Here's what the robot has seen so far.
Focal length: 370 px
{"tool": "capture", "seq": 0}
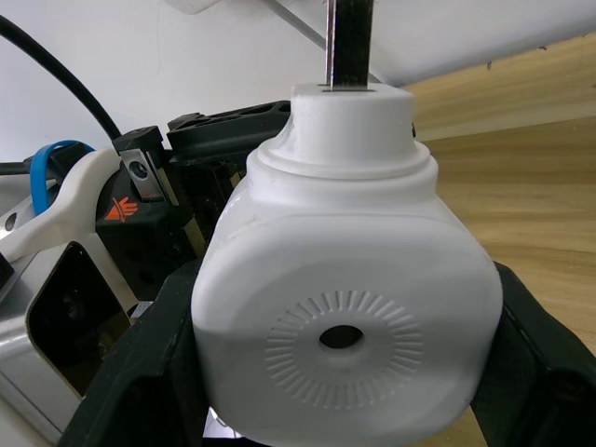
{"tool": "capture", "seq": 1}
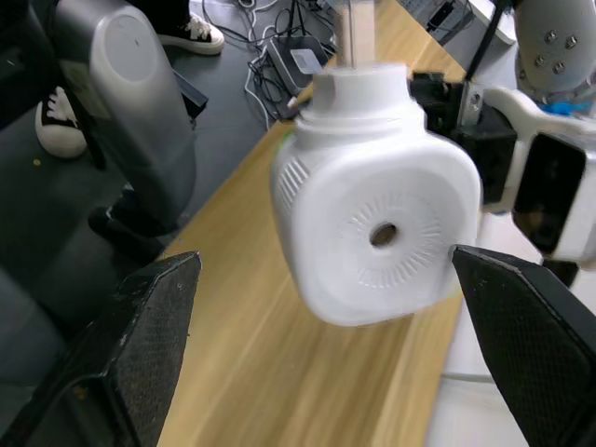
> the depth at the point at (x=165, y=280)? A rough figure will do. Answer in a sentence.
The scene depth at the point at (x=165, y=280) is 8 cm.
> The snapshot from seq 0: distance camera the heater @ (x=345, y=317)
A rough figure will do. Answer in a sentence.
The distance from the camera to the heater @ (x=345, y=317) is 7 cm.
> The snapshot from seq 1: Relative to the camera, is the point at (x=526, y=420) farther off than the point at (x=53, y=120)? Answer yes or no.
no
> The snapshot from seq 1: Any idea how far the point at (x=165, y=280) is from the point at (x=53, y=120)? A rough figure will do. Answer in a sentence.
The point at (x=165, y=280) and the point at (x=53, y=120) are 91 cm apart.
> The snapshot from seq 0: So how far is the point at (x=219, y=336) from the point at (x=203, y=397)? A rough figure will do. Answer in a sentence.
The straight-line distance between the point at (x=219, y=336) and the point at (x=203, y=397) is 2 cm.
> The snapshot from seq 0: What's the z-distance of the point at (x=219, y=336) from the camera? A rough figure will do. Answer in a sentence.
Measured from the camera, the point at (x=219, y=336) is 6 cm away.
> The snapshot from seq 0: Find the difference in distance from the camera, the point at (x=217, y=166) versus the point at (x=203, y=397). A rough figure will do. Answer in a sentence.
The difference in camera distance, the point at (x=217, y=166) minus the point at (x=203, y=397), is 5 cm.
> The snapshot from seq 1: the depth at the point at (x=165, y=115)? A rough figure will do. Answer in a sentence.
The camera is separated from the point at (x=165, y=115) by 40 cm.
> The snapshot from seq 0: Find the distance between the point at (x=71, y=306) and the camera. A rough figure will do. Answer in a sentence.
The distance between the lens and the point at (x=71, y=306) is 10 cm.
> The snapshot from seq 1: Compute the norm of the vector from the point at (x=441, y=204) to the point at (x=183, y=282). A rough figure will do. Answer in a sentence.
The Euclidean distance from the point at (x=441, y=204) to the point at (x=183, y=282) measures 7 cm.
